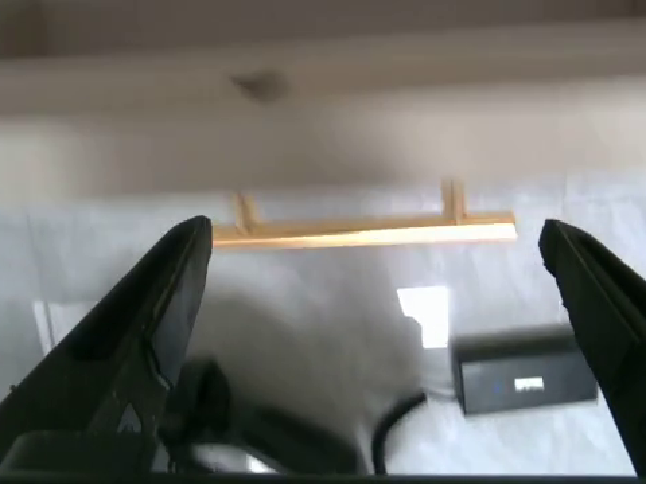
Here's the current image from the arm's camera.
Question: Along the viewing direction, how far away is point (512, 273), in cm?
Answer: Estimated at 64.6 cm.

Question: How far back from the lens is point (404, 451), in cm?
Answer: Close to 72.7 cm.

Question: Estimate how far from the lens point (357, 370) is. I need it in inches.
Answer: Depth: 27.7 in.

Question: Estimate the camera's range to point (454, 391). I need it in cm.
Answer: 69.4 cm.

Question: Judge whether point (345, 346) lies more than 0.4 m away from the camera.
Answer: yes

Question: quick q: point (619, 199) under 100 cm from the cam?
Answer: yes

